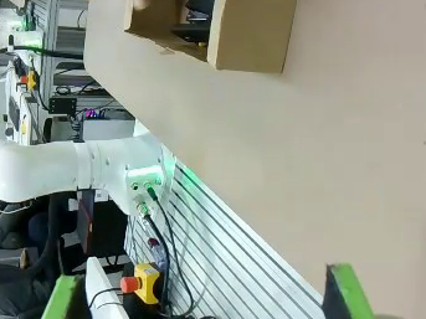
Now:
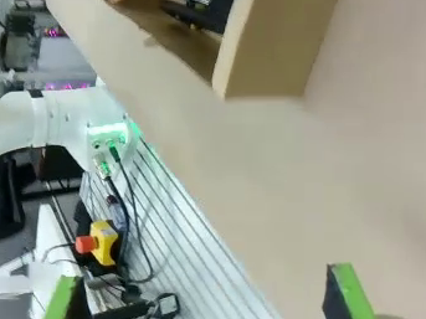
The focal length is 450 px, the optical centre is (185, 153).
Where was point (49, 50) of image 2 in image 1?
[91, 131]
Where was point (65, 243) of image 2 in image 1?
[110, 288]
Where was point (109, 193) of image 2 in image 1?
[150, 235]
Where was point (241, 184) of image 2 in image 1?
[250, 162]
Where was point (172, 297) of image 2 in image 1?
out of view
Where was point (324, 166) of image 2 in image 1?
[308, 121]
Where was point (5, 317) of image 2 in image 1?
out of view
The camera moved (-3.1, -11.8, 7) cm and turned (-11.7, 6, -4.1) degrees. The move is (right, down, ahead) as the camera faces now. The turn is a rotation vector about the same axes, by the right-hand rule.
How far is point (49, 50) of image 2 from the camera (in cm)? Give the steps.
In image 1: (91, 131)
Lens distortion: too large to triangulate
Depth by eye ≈ 242.8 cm
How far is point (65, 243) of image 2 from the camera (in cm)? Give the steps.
In image 1: (110, 288)
Lens distortion: too large to triangulate
Depth by eye ≈ 101.4 cm
